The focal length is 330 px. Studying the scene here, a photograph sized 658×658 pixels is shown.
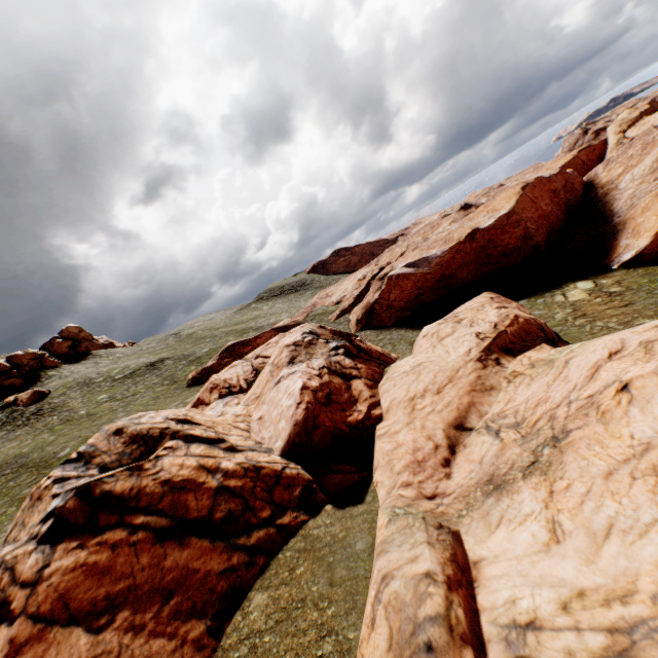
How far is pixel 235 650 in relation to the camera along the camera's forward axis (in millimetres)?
11500

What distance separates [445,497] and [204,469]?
1148cm

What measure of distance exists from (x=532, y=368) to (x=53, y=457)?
40.1 m

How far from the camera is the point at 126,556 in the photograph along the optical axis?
12.9m

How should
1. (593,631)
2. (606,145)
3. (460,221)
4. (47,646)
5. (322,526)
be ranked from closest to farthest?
(593,631) → (47,646) → (322,526) → (460,221) → (606,145)

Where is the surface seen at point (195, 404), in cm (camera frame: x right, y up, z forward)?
(-1249, -709, 3086)

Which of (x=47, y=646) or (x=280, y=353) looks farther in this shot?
(x=280, y=353)

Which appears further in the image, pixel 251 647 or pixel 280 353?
pixel 280 353

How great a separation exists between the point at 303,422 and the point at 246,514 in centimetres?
527

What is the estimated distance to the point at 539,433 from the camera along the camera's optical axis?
43.1 feet

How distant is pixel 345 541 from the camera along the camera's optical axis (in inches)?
552

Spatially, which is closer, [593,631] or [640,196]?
[593,631]

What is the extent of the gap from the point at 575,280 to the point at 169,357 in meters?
53.9

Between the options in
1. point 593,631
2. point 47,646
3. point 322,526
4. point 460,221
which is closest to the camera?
point 593,631

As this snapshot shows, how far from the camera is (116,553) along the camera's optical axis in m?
12.9

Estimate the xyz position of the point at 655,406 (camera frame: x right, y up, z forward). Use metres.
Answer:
(9.95, -2.37, 10.03)

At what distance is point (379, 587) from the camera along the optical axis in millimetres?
10430

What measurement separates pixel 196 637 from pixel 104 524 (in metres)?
5.75

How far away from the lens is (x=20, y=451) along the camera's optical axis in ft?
113

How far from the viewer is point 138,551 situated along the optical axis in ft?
43.0

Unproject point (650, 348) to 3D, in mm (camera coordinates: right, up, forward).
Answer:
(10765, -637, 11023)

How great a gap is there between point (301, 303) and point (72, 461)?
50234mm

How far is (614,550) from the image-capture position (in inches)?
340
